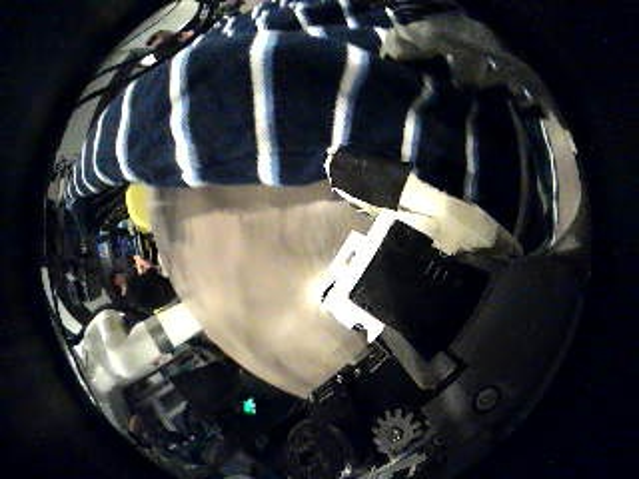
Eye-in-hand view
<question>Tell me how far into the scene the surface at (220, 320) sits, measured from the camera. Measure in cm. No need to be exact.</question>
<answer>16 centimeters.</answer>
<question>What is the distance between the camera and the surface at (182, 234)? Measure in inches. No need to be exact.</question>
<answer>6 inches.</answer>
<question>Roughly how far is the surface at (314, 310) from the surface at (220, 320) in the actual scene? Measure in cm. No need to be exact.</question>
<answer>15 centimeters.</answer>
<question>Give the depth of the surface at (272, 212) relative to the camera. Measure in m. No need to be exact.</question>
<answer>0.09 meters.</answer>
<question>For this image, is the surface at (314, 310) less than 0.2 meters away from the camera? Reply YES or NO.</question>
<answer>YES.</answer>
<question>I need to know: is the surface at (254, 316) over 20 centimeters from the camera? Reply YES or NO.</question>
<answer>NO.</answer>
